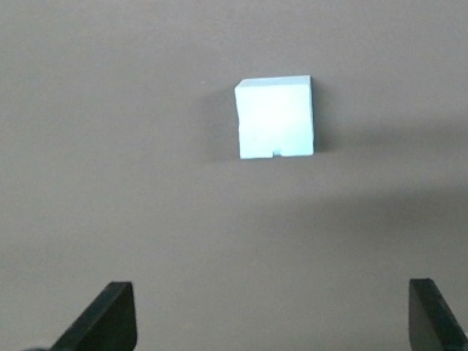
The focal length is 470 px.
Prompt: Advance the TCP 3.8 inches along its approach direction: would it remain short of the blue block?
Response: yes

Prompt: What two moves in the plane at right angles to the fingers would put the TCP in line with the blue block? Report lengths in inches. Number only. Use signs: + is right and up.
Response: -0.5, 2.6

